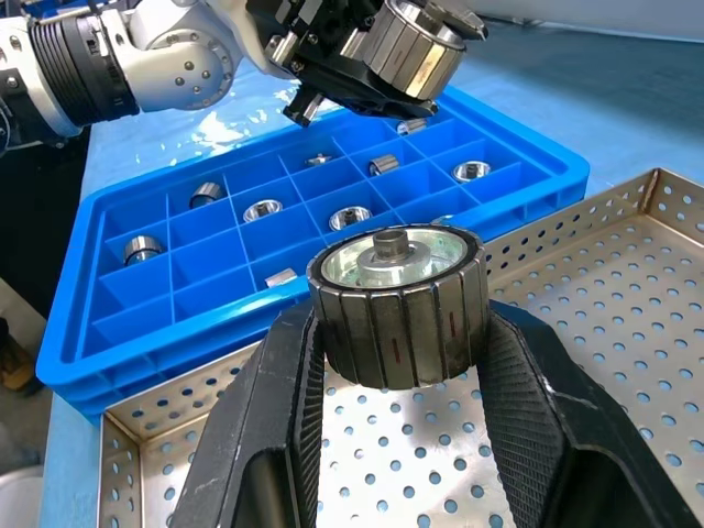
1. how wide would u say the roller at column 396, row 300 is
Approx. 1.3 in
